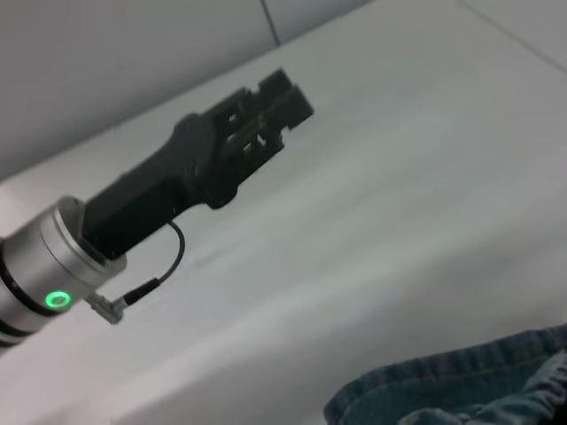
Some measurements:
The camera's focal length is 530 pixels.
> Roughly how much farther back than the shorts at (461, 385) is pixel (476, 266)?
56 mm
> Measure the straight-line distance from the shorts at (461, 385) to the green-lit cuff at (53, 266).
249 mm
> Tell me the distance from the viewpoint to the green-lit cuff at (53, 266).
276 mm
> Which lies at a shorter distance from the camera: pixel (358, 353) or pixel (27, 89)?
pixel (358, 353)
> need distance pixel (476, 266) to pixel (369, 243)
83 mm
> Relative to the camera, is pixel (442, 131) nearer than pixel (400, 46)?
yes
